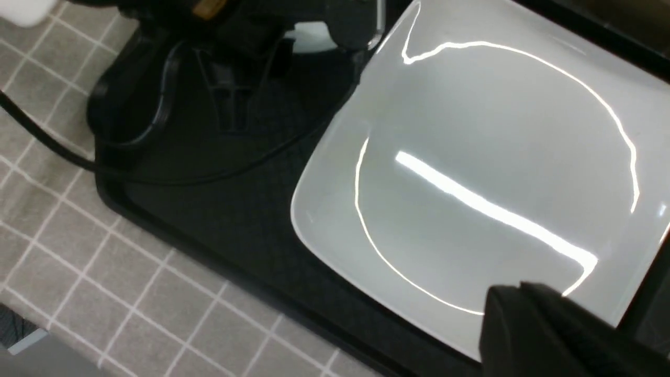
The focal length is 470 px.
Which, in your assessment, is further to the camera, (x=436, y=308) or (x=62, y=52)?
(x=62, y=52)

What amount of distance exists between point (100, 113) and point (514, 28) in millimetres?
310

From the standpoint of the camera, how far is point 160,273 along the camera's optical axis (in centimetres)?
35.3

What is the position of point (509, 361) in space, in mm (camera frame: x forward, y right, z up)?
(82, 28, -28)

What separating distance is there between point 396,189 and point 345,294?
0.084 m

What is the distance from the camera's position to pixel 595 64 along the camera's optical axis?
1.145 feet

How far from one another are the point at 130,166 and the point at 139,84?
6.2 cm

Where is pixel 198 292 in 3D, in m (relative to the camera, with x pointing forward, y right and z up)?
(0.349, -0.107, -0.070)

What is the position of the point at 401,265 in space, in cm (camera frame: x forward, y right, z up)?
(34.0, 4.1, -4.9)

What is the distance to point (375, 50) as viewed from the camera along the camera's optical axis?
14.00 inches

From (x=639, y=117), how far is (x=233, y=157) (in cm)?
29.8

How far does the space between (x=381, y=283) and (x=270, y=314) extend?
0.084 metres

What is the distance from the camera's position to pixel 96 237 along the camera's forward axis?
358mm

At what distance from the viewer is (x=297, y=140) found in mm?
357

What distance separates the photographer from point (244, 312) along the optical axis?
1.131ft

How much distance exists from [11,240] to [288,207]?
212 mm

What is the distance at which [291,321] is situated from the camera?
1.122 ft

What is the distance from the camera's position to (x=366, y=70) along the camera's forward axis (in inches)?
13.84

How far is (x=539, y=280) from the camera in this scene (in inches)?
13.17
